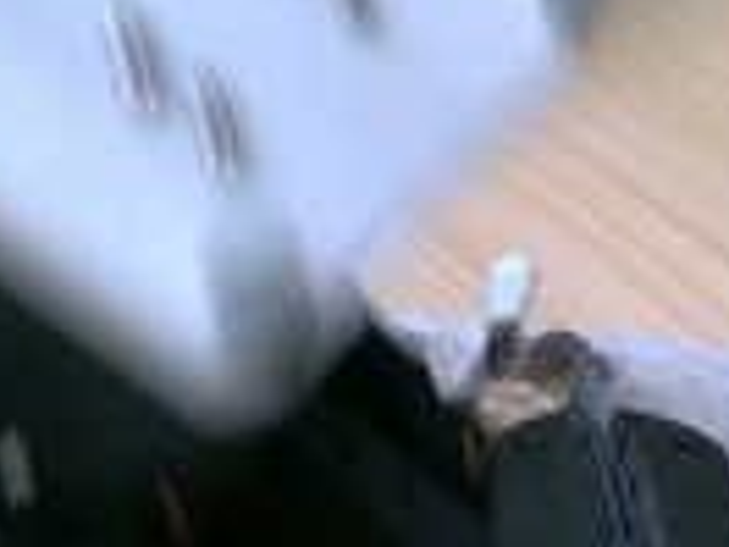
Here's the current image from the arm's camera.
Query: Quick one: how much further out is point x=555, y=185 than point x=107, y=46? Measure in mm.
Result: 259 mm.
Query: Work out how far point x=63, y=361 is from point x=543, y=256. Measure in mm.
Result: 220 mm.
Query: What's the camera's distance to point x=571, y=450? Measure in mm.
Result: 107 mm.
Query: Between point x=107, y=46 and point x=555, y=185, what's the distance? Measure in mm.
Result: 271 mm.
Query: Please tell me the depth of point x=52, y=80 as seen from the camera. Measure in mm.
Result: 97 mm.
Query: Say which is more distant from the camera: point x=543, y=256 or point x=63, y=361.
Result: Point x=543, y=256.
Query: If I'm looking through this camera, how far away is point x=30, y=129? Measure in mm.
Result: 94 mm.
